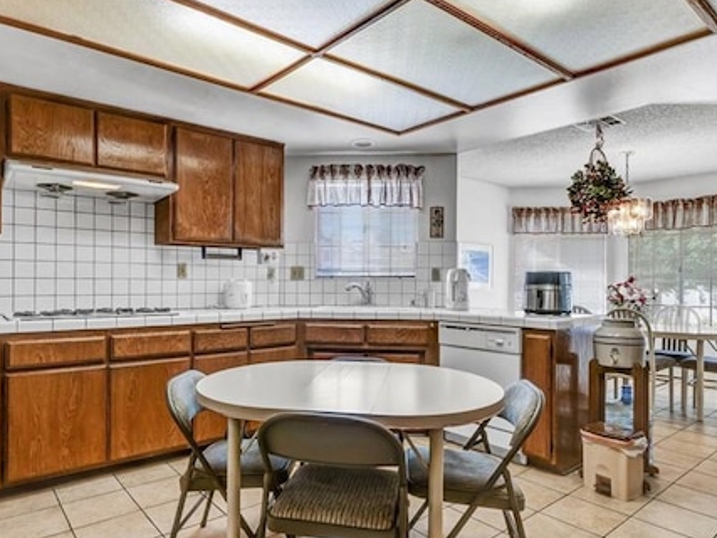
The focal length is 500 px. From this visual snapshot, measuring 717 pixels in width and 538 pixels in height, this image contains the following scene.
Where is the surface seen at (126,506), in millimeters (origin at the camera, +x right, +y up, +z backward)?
(-1140, -1164, -2396)

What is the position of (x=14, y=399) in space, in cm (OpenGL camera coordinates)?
(-172, -65, -241)

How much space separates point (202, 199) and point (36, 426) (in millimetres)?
1692

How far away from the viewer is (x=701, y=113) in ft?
12.4

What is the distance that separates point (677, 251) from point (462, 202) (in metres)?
2.54

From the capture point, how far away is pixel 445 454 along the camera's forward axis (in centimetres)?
200

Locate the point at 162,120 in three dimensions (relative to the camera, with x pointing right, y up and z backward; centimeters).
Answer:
(-129, 97, -321)

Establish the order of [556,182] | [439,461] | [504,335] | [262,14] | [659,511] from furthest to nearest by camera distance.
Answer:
1. [556,182]
2. [504,335]
3. [659,511]
4. [262,14]
5. [439,461]

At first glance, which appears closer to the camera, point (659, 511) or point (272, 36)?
point (272, 36)

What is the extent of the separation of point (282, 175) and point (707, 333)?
141 inches

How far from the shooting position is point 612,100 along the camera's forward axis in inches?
117

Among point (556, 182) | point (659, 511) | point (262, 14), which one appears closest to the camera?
point (262, 14)

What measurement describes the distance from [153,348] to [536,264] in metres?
5.20

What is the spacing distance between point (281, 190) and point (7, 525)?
2.63 m

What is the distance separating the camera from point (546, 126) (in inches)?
137

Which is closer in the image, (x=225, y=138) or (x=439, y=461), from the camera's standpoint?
(x=439, y=461)

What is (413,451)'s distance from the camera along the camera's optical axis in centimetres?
195

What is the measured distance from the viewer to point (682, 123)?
401cm

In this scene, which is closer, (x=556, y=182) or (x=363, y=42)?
(x=363, y=42)

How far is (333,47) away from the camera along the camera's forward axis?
7.39ft

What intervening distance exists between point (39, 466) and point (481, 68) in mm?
3001

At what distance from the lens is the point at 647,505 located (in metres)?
2.62

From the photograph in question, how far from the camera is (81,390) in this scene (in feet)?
8.62
